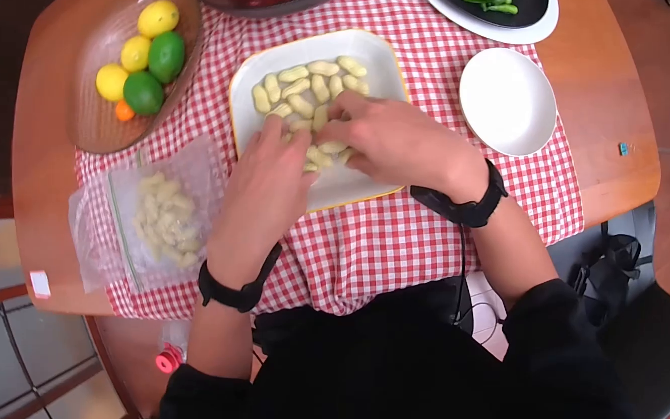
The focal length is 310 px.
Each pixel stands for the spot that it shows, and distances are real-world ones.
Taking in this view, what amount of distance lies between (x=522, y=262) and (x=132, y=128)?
0.540 metres

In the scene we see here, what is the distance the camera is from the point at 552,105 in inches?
12.42

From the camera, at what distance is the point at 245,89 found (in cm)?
34.3

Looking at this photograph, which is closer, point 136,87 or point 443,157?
point 443,157

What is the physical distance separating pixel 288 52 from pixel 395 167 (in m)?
0.201

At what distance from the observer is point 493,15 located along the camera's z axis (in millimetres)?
325

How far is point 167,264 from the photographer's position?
1.254 ft

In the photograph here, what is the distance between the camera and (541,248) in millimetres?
298

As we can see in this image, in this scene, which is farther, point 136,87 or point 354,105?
point 136,87

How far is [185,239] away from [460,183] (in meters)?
0.316

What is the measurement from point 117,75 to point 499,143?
20.52 inches

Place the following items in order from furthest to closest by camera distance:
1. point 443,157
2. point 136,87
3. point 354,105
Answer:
point 136,87, point 354,105, point 443,157

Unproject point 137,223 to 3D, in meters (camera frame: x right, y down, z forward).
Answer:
(-0.275, 0.023, 0.365)

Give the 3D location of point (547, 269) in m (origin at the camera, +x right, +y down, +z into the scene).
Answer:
(0.250, 0.076, 0.298)

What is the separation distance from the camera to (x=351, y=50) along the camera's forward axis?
33.7 cm

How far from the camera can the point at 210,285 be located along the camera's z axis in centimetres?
25.6

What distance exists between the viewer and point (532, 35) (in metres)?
0.325

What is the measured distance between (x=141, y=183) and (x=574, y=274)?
96.0 centimetres

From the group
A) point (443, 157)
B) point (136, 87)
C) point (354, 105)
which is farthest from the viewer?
point (136, 87)

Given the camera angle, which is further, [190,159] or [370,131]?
[190,159]

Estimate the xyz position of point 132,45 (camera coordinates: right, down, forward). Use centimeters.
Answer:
(-28.6, -22.0, 31.6)

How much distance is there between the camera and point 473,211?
26.1 cm

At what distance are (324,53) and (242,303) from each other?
294 mm
